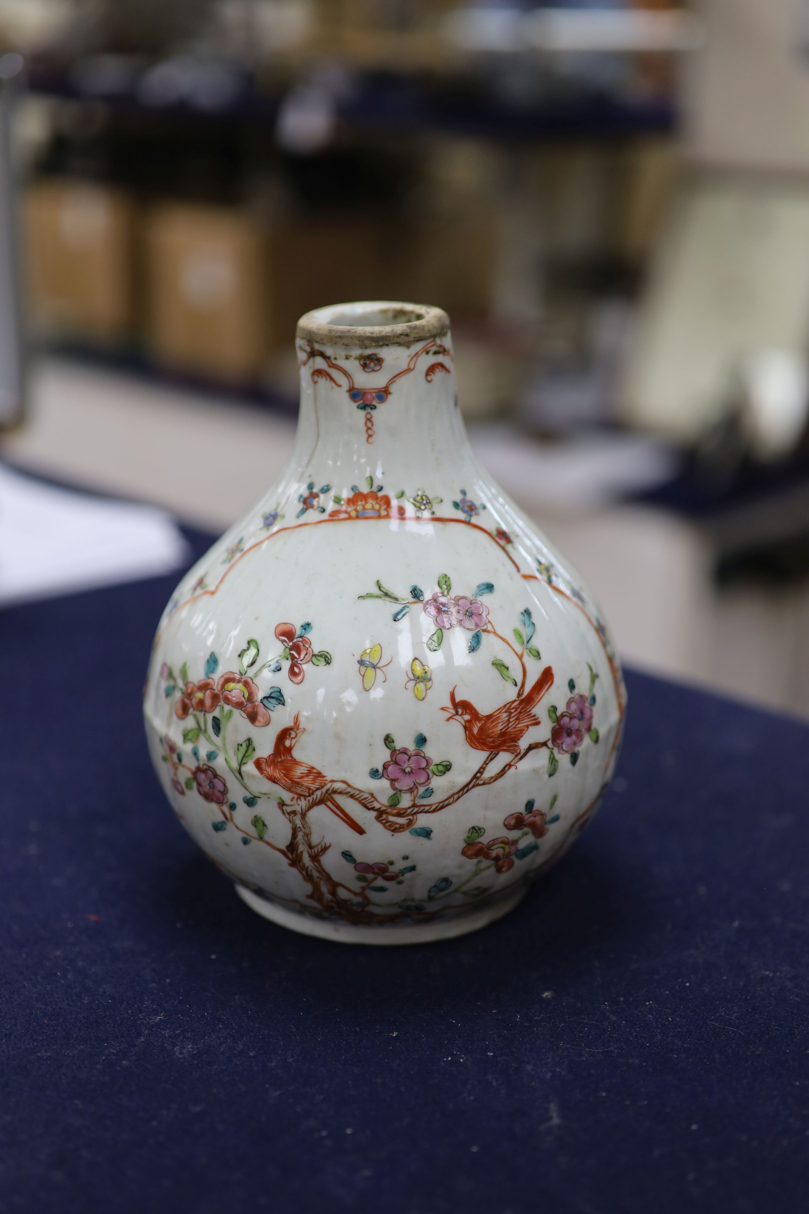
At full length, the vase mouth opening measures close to 0.044m.
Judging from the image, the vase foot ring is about 0.082m long.
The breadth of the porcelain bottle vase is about 0.134m.
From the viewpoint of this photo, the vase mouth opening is 0.598m away.
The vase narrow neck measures 0.047m across.
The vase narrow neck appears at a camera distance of 0.573m.
